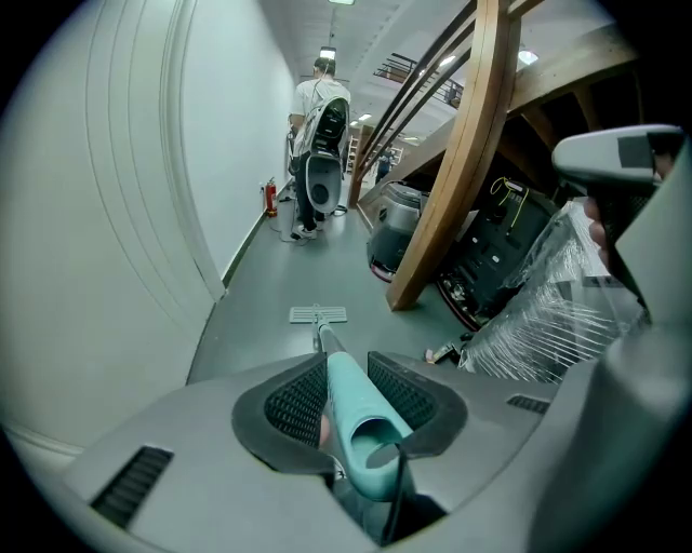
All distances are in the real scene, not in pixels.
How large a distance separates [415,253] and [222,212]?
1.477 m

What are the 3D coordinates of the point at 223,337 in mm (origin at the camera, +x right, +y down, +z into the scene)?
(-813, 416, 901)

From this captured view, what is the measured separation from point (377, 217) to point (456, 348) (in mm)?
1294

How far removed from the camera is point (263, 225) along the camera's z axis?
207.4 cm

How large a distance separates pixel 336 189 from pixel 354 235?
85.4 centimetres

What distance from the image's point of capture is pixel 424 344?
110.9 centimetres

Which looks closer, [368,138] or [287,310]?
[287,310]

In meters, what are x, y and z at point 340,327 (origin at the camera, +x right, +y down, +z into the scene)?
(-0.040, 0.376, 1.130)

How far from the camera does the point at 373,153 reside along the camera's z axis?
202.0cm

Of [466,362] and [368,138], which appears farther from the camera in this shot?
[368,138]

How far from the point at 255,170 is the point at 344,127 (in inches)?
44.59

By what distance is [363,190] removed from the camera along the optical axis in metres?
3.341

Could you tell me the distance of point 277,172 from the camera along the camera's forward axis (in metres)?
2.431

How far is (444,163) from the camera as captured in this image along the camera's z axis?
694 mm

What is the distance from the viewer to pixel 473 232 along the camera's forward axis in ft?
3.970

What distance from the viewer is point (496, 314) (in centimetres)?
112.3

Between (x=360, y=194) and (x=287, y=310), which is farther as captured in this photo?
(x=360, y=194)
